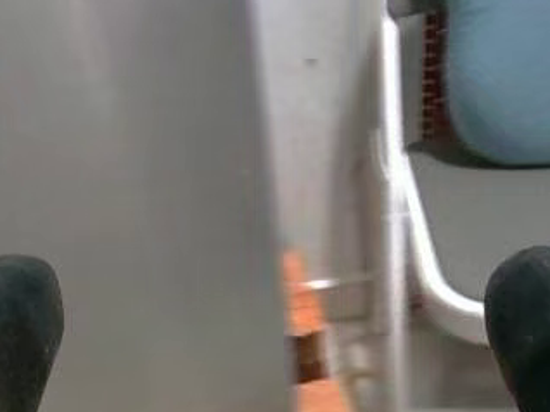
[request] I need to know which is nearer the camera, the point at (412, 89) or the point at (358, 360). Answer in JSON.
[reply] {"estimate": "point at (412, 89)"}
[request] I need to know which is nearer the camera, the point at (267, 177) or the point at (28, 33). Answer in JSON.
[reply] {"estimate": "point at (28, 33)"}
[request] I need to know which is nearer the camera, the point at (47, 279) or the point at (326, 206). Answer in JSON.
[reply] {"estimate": "point at (47, 279)"}
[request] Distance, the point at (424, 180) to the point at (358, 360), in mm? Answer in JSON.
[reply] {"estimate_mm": 407}
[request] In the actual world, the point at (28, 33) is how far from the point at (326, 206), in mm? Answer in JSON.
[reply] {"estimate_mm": 719}
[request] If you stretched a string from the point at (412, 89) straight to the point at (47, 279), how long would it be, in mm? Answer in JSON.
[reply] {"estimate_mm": 809}
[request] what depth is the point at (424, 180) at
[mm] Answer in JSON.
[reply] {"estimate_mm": 825}
